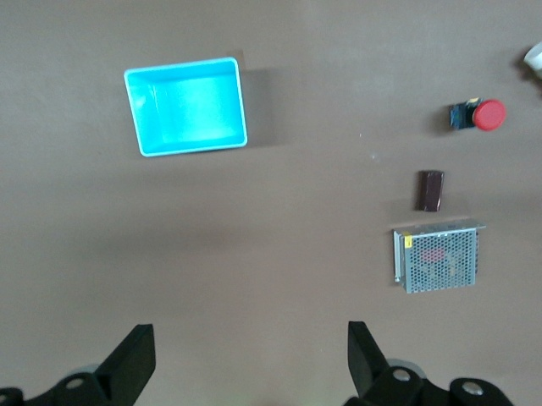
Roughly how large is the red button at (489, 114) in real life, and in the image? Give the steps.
Physical size ≈ 4.0 cm
Endpoints: (478, 126), (501, 102)
Apparent size = √((501 - 478)² + (126 - 102)²) = 33 px
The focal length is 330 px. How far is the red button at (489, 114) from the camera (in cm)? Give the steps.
Distance = focal length × physical size / apparent size = 330 × 4.0 / 33 = 40.0 cm
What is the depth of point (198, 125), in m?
0.488
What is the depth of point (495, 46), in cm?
45.6
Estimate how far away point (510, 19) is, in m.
0.446
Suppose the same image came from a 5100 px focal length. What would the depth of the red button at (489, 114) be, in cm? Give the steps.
Distance = focal length × physical size / apparent size = 5100 × 4.0 / 33 = 618.2 cm
